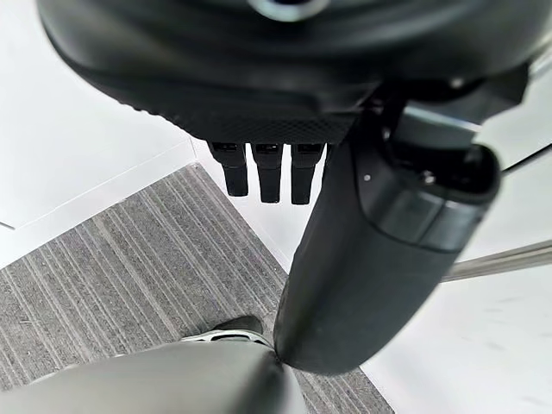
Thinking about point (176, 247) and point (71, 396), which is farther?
point (176, 247)

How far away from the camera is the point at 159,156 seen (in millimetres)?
559

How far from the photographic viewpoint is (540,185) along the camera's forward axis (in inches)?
4.40

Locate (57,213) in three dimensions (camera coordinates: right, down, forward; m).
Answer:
(-0.460, -0.013, 0.510)

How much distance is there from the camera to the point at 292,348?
0.077 metres

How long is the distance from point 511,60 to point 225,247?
0.650 m

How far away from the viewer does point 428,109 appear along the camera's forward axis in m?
0.043

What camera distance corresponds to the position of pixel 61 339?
1.825ft

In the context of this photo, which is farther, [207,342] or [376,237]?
[207,342]

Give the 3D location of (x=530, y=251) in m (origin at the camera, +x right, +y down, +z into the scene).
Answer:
(0.107, 0.014, 0.113)

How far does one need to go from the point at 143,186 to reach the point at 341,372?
0.664 m

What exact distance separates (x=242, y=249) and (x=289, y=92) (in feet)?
2.066

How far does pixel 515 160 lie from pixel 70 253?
0.794 metres

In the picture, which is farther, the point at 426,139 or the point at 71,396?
the point at 71,396

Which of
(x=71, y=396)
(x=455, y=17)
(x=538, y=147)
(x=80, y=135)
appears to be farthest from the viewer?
(x=80, y=135)

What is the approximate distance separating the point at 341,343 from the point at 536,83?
11.8cm

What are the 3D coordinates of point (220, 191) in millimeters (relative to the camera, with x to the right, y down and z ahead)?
(-182, -76, 691)

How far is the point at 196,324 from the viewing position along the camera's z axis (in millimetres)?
597

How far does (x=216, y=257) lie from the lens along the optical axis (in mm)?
645

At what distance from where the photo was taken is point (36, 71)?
29.3 cm

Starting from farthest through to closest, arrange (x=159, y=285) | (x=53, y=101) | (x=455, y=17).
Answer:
(x=159, y=285) > (x=53, y=101) > (x=455, y=17)

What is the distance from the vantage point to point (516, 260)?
11.9 cm
